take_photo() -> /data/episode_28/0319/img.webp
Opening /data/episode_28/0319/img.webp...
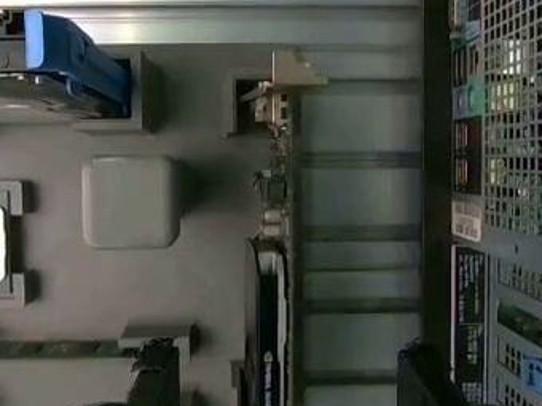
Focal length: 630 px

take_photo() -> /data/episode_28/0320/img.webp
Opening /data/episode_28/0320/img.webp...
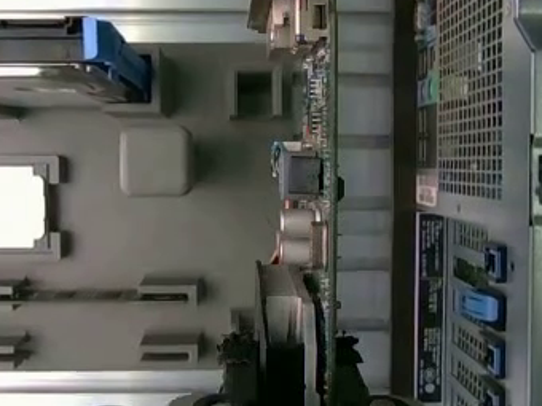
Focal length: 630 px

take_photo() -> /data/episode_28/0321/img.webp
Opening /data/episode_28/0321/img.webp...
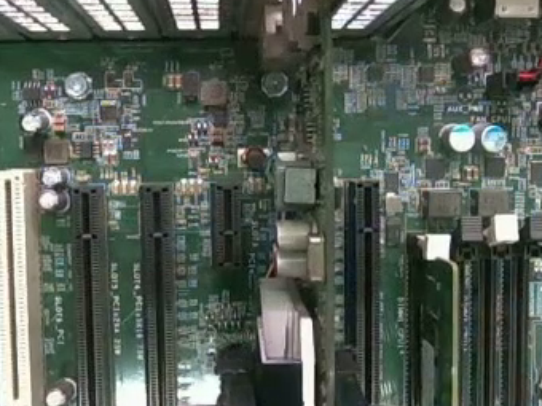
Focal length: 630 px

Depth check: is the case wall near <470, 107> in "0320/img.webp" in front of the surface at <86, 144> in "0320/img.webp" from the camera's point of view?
yes
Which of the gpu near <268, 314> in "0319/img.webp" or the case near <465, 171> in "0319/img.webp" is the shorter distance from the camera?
Pretty sure it's the gpu.
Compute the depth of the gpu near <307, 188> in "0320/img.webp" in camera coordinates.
Maybe 150 millimeters.
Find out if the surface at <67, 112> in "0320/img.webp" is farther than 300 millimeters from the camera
yes
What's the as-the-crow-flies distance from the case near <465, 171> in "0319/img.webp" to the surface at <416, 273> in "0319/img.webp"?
Close to 68 millimeters.
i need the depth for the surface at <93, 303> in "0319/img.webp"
That's 332 millimeters.
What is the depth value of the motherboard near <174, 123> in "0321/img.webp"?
That's 187 millimeters.
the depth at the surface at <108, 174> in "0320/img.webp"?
Roughly 394 millimeters.
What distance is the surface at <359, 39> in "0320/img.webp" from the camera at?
Its depth is about 400 millimeters.
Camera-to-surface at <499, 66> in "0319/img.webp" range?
About 269 millimeters from the camera.
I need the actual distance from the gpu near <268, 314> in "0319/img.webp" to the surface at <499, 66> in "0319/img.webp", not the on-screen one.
Estimated: 144 millimeters.
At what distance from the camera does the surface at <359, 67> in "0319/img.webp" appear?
That's 336 millimeters.
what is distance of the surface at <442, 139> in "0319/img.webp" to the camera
Maybe 325 millimeters.
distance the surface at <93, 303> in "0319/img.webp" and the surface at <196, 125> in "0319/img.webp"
Somewhere around 109 millimeters.
